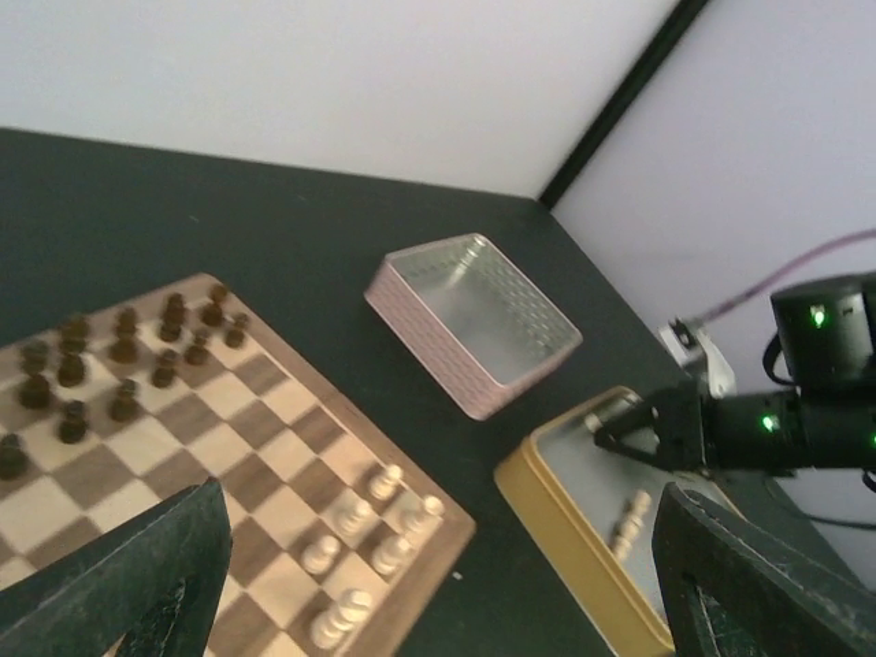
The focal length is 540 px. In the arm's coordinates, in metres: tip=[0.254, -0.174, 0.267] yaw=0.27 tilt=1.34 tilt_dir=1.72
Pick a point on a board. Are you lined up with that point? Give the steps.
Board: pixel (251, 418)
Spot straight below the gripper: below the picture
Gap right in the picture ≈ -0.026 m
Gap up in the picture ≈ 0.180 m
Picture right, in the arm's axes = (cos(yaw), sin(yaw)) = (cos(0.27), sin(0.27)) = (0.964, 0.267)
Picture up, in the arm's axes = (-sin(yaw), cos(yaw)) = (-0.267, 0.964)
Move = gap right × picture right + gap up × picture up = -0.026 × (0.964, 0.267) + 0.180 × (-0.267, 0.964) = (-0.073, 0.167) m
Target = tip + move = (0.254, -0.174) + (-0.073, 0.167) = (0.181, -0.007) m
Distance to move = √((-0.073)² + 0.167²) = 0.182 m
Lined up (within 0.02 m)? 0.182 ≥ 0.02, so no
